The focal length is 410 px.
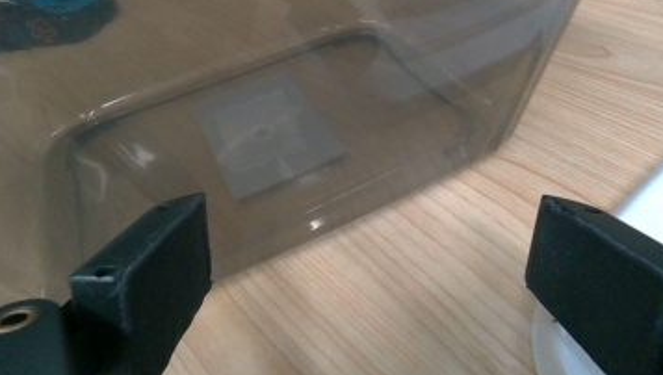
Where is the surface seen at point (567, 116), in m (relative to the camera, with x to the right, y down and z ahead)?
(0.104, -0.031, 0.179)

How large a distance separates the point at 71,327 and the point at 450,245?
115 millimetres

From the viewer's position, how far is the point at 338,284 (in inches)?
5.35

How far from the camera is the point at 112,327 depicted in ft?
0.20

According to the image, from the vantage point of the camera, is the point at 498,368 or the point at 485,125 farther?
the point at 485,125

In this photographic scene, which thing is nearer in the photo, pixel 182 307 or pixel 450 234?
pixel 182 307

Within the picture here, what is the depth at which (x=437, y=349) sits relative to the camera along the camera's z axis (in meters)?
0.12

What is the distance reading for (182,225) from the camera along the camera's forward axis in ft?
0.26

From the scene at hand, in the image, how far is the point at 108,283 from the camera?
0.195ft

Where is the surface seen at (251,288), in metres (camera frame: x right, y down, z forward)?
(-0.027, 0.035, 0.138)

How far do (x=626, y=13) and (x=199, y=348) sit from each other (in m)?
0.27

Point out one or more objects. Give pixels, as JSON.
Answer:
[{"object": "bin", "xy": [260, 143]}]

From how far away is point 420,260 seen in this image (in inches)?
5.48

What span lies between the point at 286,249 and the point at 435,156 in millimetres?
72

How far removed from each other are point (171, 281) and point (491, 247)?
0.11 meters

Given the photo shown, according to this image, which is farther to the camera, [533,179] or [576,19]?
[576,19]

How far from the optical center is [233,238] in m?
0.15

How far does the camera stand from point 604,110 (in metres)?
0.18
